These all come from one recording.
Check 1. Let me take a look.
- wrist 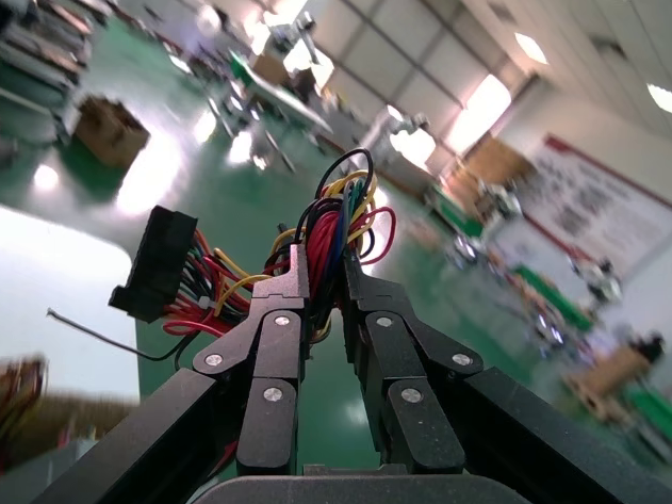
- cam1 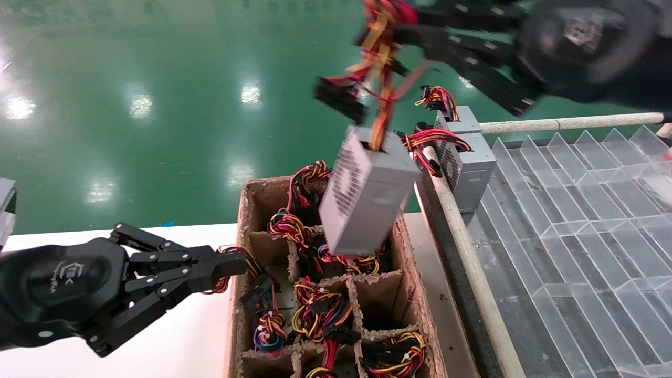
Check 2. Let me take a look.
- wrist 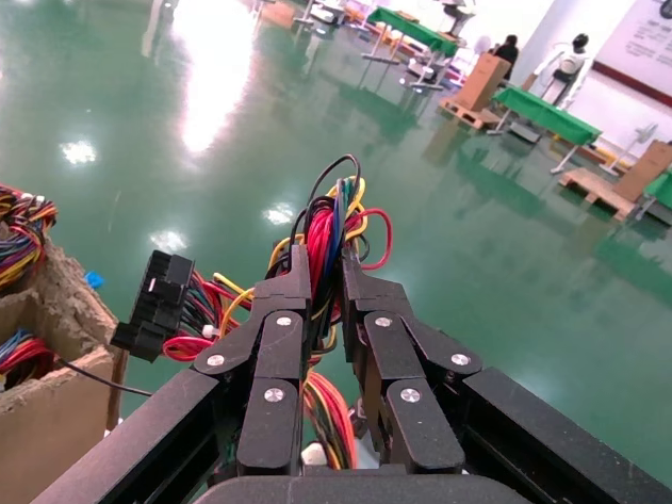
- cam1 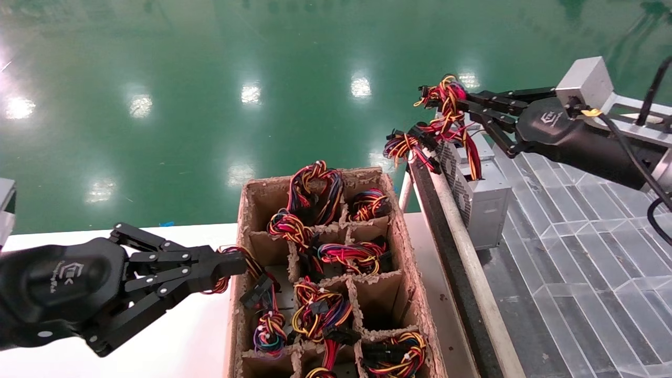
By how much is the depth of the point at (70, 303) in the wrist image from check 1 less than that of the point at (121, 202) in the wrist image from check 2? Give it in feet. 3.7 ft
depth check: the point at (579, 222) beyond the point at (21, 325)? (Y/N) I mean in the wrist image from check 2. Y
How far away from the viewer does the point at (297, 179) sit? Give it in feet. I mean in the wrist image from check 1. 18.5 ft
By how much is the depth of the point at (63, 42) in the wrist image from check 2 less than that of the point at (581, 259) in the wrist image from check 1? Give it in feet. 14.6 ft
